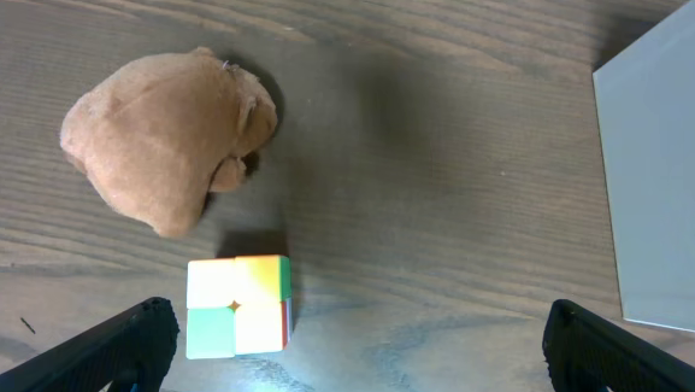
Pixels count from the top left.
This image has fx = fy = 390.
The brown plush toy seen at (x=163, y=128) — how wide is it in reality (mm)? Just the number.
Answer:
98
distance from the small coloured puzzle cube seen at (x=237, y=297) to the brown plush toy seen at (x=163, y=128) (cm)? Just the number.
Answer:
9.3
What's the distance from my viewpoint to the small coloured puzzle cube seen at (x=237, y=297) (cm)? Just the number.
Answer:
20.4
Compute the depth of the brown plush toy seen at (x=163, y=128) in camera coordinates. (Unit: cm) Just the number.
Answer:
19.0
